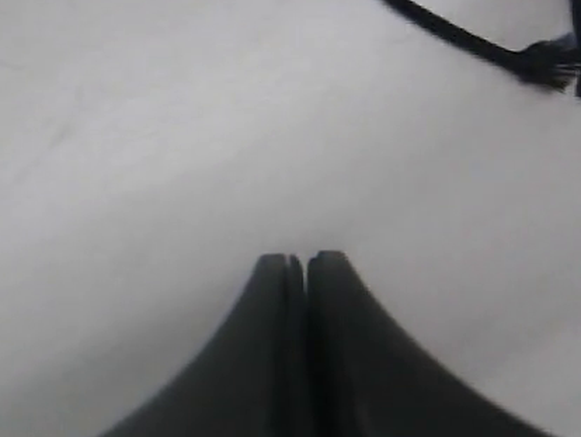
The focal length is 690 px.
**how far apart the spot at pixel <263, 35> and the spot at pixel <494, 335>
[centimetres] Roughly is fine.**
16 centimetres

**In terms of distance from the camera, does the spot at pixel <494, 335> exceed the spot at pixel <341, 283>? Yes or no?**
yes

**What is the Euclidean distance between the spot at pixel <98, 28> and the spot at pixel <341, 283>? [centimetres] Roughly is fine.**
20 centimetres

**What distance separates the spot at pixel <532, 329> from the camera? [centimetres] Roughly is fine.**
29 centimetres

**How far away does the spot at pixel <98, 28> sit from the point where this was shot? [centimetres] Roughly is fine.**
27 centimetres

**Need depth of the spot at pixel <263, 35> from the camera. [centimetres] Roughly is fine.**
28 centimetres

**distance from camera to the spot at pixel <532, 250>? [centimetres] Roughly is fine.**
29 centimetres

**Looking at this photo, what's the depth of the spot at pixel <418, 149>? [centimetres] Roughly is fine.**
29 centimetres

